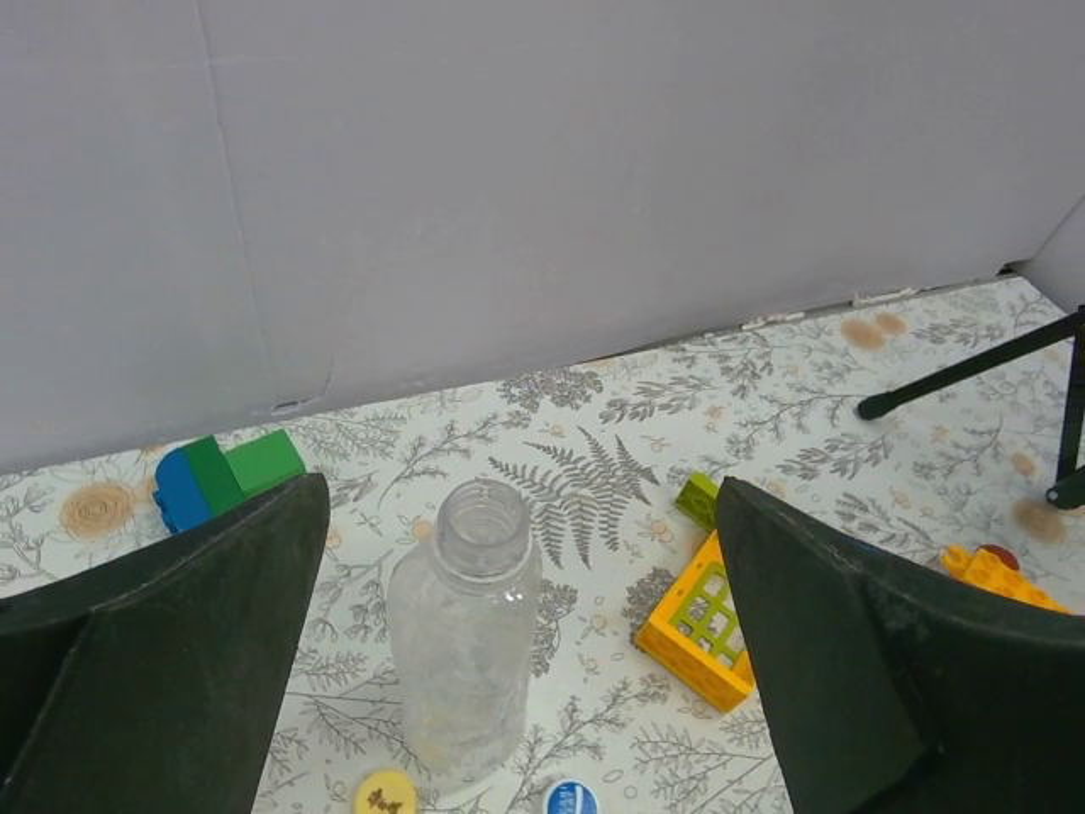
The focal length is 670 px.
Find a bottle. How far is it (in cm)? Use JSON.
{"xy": [465, 589], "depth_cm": 20.8}
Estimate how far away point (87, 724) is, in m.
0.070
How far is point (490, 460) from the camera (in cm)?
45.9
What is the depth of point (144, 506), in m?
0.403
